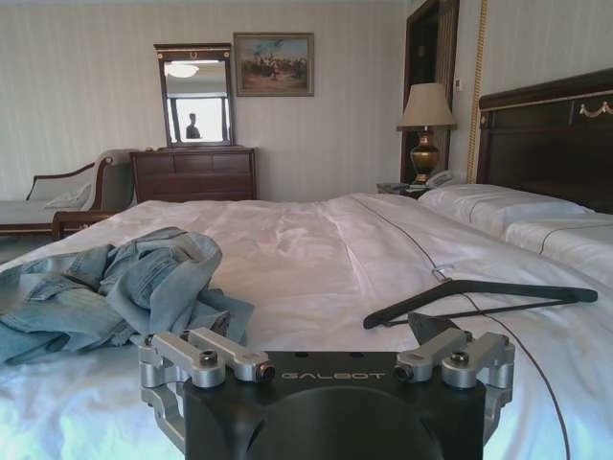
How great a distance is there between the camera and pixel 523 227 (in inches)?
50.99

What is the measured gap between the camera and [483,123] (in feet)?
7.628

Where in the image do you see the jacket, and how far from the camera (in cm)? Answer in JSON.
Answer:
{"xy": [116, 288], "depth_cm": 60.4}

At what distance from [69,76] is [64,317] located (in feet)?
13.589

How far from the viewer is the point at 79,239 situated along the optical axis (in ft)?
4.549

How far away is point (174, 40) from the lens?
3785 millimetres

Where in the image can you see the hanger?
(479, 300)

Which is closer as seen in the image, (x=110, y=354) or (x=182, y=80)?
(x=110, y=354)

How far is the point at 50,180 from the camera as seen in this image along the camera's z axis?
3.921 m

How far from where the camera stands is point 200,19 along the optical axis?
3.753 m

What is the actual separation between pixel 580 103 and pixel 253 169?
2649 millimetres

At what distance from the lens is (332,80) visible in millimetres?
3969

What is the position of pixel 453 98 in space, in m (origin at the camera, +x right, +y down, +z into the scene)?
(1.168, -1.033, 2.873)

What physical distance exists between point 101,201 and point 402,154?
3092 millimetres

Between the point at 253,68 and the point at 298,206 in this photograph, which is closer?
the point at 298,206

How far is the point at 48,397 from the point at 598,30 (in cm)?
220.3

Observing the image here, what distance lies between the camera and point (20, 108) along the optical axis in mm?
3857

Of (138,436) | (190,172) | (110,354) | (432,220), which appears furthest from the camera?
(190,172)

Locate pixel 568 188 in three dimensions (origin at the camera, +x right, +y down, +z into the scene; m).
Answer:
(1.211, -0.199, 1.687)
